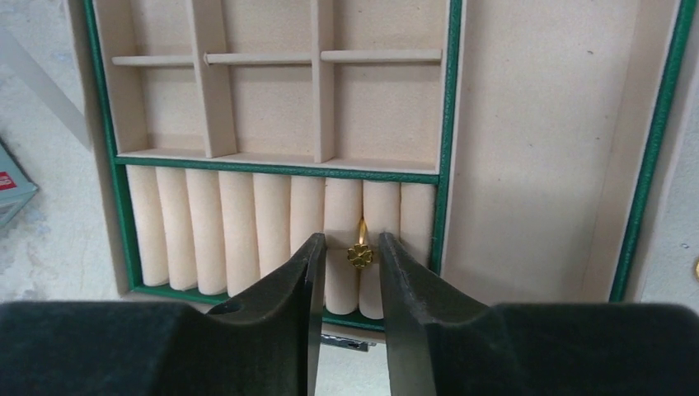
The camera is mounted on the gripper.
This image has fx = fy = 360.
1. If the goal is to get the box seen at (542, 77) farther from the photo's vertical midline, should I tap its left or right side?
left
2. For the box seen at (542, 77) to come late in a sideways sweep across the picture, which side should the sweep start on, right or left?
left
